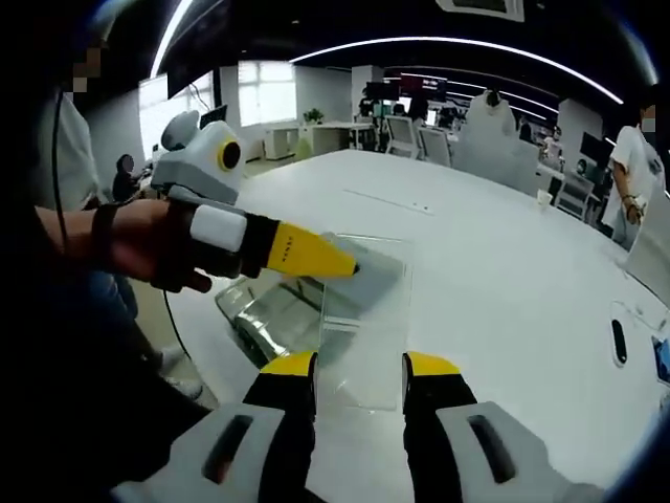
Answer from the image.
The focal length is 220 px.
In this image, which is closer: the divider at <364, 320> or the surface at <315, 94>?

the divider at <364, 320>

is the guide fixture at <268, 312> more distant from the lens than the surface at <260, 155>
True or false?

false

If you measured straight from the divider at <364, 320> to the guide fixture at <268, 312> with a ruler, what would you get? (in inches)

8.4in

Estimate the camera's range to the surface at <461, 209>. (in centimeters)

58.3cm

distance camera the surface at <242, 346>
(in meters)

0.247m

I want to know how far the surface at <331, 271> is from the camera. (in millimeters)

124mm

